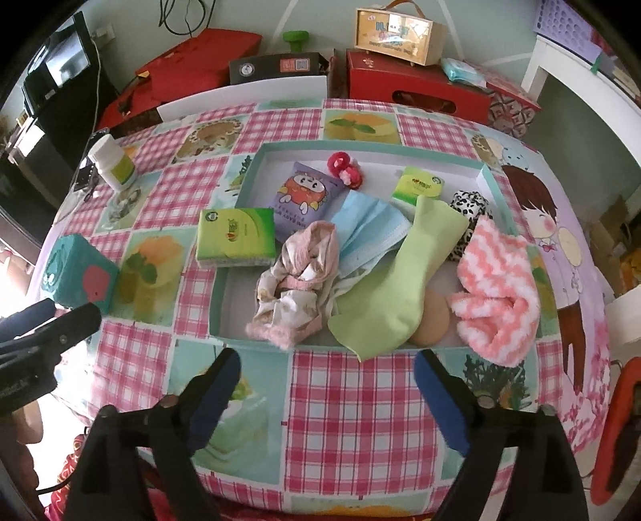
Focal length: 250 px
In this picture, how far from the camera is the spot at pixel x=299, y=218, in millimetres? 223 mm
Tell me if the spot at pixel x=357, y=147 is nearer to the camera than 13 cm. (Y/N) N
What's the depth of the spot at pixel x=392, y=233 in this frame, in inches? 8.1 in
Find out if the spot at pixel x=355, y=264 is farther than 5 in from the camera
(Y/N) Y
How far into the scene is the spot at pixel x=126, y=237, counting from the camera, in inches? 9.9 in
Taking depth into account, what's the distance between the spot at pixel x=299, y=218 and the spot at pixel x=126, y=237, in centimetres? 24.8 cm
